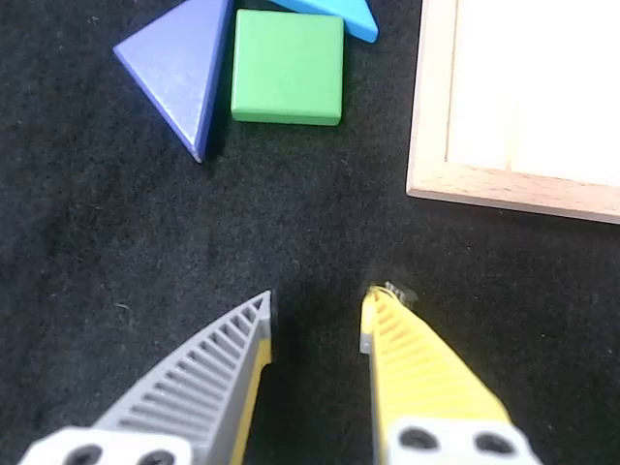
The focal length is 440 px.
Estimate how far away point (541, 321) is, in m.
0.137
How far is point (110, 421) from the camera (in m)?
0.077
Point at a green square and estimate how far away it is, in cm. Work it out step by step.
Location: (288, 66)
Edge pixels: (232, 65), (342, 71)
Apparent size = √((342 − 232)² + (71 − 65)²) = 110 px
Physical size ≈ 3.5 cm
Depth = focal length × physical size ÷ apparent size = 440 × 3.5 ÷ 110 = 14.0 cm
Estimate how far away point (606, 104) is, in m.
0.146
